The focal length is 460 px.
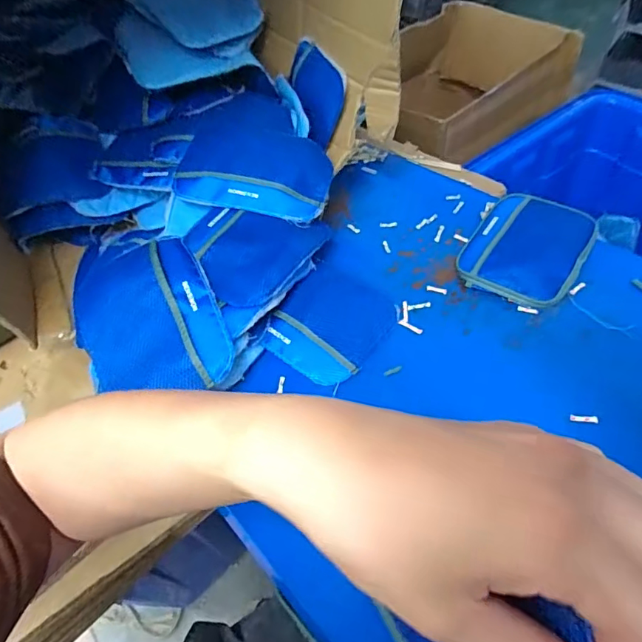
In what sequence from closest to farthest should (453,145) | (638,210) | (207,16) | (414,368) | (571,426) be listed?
(571,426) → (414,368) → (207,16) → (453,145) → (638,210)

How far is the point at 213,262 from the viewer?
53.5cm

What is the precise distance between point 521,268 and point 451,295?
97mm

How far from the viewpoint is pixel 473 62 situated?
1.474 meters

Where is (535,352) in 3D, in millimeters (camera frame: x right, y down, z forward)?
(239, 35, 508)

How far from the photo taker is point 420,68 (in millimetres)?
1511

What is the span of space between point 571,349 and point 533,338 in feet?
0.133

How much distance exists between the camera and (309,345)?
0.531 meters

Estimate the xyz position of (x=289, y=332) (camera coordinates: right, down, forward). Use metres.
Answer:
(-0.037, 0.014, 0.541)

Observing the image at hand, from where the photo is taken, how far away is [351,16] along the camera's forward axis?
0.584 meters

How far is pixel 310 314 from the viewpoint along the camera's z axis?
547mm

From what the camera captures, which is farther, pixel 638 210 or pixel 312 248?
pixel 638 210

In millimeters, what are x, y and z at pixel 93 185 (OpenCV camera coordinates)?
(-331, -197, 683)

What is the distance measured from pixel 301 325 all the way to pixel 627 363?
35.1cm

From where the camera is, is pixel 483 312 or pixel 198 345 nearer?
pixel 198 345

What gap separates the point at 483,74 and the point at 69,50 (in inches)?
49.15

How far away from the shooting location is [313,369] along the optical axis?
0.519 metres

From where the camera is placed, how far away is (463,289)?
0.571 metres

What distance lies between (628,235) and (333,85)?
3.287 ft

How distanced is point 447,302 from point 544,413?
0.172 m

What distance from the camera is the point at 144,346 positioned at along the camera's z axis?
48.5cm

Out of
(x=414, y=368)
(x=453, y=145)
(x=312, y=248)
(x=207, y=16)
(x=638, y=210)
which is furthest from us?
(x=638, y=210)
